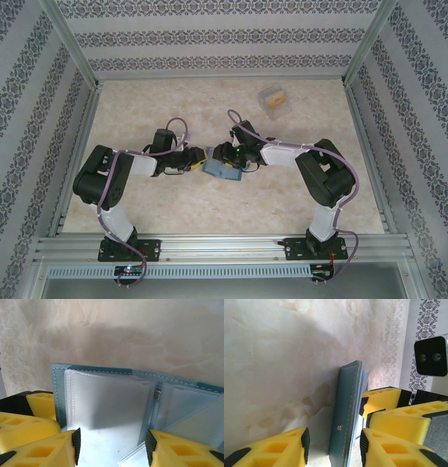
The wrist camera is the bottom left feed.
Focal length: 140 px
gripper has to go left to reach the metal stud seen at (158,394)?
no
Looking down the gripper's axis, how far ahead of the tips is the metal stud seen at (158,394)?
Approximately 1.0 centimetres.
